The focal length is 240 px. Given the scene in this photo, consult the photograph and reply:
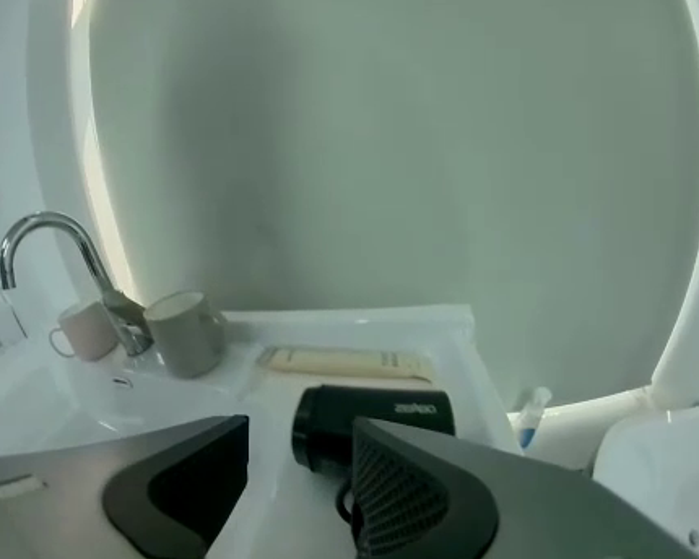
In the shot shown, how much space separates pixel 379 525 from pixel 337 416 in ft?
0.301

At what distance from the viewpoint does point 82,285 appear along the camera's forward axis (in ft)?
1.165

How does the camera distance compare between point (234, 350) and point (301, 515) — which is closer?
point (301, 515)

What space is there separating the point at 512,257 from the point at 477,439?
34.4cm

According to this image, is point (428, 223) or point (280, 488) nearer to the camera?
point (280, 488)

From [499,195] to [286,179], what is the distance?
357 millimetres

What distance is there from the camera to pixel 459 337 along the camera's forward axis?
0.982ft

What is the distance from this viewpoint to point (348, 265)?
0.446 m

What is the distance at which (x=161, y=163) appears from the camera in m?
0.389

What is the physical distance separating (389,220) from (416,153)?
0.378 ft

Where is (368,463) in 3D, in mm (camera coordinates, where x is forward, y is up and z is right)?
(78, -68, 9)

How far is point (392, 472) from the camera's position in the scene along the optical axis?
0.064 m

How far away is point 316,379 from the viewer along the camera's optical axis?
0.274m

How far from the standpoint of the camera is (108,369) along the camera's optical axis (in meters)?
0.265

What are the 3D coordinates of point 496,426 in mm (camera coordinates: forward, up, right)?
(197, -133, 144)

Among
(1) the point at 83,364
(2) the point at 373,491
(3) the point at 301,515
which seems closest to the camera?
(2) the point at 373,491

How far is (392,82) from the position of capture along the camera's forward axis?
1.103 feet

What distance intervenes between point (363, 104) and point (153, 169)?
0.426m

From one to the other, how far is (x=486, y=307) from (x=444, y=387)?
10.67 inches

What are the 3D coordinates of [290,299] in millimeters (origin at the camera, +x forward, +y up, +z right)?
(475, -40, -117)

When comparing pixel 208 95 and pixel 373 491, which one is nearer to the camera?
pixel 373 491

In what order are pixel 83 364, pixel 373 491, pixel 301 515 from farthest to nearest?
pixel 83 364 → pixel 301 515 → pixel 373 491

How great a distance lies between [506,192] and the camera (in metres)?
0.384
